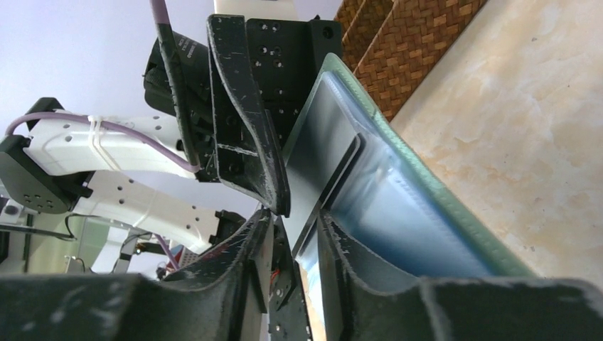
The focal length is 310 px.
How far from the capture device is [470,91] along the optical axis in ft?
0.91

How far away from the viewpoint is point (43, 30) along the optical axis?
60.6cm

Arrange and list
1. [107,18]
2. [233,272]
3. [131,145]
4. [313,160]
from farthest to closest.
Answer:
[107,18] > [131,145] > [313,160] > [233,272]

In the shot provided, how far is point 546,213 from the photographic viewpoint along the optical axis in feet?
0.62

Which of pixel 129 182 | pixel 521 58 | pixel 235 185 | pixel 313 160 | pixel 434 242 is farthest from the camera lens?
pixel 129 182

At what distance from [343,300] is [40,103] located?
439 mm

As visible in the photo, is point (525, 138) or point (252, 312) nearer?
point (252, 312)

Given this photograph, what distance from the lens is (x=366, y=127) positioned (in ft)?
0.39

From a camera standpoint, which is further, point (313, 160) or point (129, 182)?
point (129, 182)

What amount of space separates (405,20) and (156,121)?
0.28 metres

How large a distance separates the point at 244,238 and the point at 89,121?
0.33 metres

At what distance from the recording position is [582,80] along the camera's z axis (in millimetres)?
194

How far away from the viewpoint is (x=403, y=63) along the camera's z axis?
0.33m

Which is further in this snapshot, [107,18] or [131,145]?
[107,18]

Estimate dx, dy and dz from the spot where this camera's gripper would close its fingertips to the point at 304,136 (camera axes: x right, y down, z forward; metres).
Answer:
(0.006, -0.040, 0.018)

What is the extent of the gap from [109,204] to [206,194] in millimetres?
431

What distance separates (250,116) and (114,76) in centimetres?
66.6

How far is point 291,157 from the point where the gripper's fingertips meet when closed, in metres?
0.04

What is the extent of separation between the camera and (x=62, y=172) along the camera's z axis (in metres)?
0.36

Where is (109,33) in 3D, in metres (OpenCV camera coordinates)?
(-0.394, -0.285, 0.624)

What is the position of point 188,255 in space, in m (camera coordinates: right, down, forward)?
(-0.346, 0.254, 0.939)

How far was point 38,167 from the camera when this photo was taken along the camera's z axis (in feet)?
1.14

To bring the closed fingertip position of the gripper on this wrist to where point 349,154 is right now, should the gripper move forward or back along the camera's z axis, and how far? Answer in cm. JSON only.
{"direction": "back", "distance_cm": 2.2}

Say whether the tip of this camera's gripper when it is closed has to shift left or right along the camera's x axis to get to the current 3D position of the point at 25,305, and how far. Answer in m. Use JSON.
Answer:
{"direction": "left", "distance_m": 0.024}

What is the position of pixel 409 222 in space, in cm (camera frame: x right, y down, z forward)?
(3.6, 1.7, 10.3)

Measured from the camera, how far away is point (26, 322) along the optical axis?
0.03 m

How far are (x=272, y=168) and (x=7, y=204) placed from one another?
3.078 feet
